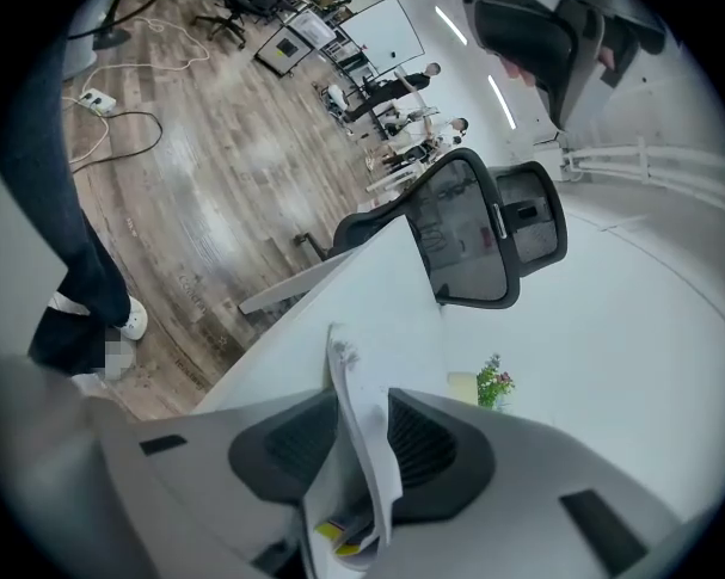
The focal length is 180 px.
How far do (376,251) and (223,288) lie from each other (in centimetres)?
82.3

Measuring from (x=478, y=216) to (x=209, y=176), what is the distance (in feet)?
4.024

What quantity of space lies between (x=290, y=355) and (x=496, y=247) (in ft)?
1.848

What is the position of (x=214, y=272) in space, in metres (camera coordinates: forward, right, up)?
(0.687, -0.679, 0.082)

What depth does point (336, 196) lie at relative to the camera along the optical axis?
170.2 cm

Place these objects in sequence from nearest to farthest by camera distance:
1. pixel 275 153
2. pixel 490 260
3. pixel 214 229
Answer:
pixel 490 260 < pixel 214 229 < pixel 275 153

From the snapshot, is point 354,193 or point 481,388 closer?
point 481,388

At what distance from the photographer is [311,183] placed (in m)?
1.402

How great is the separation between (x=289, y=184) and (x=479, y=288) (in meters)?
1.381

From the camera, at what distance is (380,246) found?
0.797 ft

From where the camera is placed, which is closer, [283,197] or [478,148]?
[283,197]

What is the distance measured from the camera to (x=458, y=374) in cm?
43.1

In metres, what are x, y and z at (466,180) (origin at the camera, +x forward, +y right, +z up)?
(0.446, 0.305, 0.322)

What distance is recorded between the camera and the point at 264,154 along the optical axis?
1011 millimetres

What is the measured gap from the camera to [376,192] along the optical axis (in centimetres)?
262.8

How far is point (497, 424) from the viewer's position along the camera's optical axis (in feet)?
0.167

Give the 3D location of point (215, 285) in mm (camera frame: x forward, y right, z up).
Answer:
(684, -667, 21)

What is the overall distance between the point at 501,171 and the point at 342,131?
8.745 ft

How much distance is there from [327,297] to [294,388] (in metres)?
0.067

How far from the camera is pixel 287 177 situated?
1177 mm

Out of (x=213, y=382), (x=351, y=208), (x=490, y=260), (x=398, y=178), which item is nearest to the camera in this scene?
(x=490, y=260)

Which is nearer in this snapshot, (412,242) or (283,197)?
(412,242)

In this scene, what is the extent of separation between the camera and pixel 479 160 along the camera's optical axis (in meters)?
0.405
